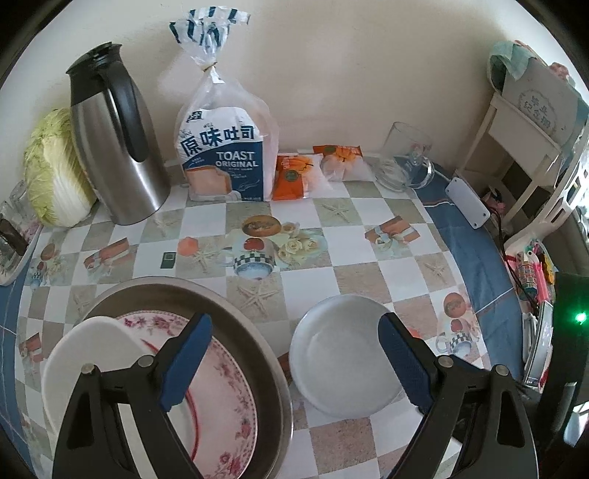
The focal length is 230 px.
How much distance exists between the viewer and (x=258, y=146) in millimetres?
246

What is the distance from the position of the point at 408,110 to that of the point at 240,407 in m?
0.566

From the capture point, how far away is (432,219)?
0.360m

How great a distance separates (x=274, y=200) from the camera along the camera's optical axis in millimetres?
340

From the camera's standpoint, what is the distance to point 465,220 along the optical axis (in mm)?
378

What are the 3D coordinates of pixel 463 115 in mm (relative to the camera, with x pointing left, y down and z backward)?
(-417, -337, -357)

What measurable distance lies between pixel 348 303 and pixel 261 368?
100mm

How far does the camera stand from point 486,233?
0.368 m

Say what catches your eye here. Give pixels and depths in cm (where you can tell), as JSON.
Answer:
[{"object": "metal basin", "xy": [258, 354], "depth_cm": 17.0}, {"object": "floral plate", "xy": [228, 398], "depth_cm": 16.2}, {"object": "white bowl", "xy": [342, 361], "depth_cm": 20.1}, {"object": "cabbage", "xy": [55, 177]}, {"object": "white dish", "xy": [85, 354]}, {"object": "toast bag", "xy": [225, 158], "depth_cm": 25.6}]

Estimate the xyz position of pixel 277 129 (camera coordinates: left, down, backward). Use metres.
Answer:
(0.023, -0.178, -0.291)

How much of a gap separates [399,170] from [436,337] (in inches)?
11.65

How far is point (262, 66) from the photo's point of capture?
27.6cm

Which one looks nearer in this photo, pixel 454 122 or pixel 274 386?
pixel 274 386

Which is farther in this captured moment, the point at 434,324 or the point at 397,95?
the point at 397,95

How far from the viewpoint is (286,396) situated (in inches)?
5.94

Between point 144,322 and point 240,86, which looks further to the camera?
point 240,86

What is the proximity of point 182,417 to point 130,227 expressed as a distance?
0.284 m

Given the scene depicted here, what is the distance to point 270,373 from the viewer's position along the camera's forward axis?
0.527 ft
